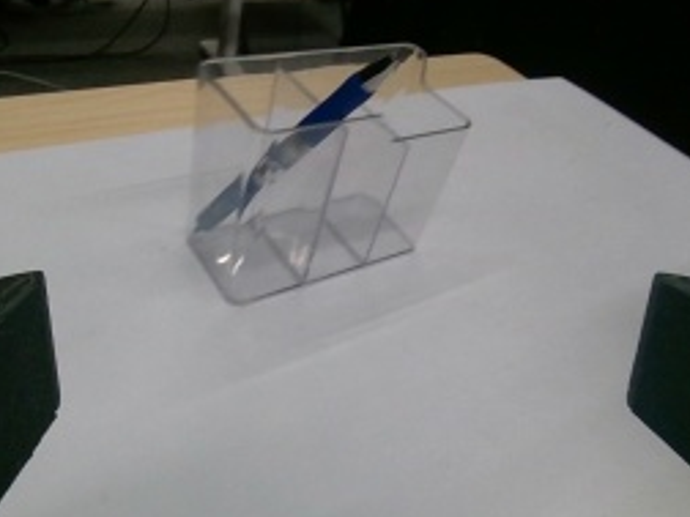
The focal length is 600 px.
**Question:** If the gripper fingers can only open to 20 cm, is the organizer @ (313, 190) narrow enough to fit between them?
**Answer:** yes

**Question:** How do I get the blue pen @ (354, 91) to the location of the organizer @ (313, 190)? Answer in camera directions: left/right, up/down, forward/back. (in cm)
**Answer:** left: 1.6 / down: 3.5 / forward: 3.0

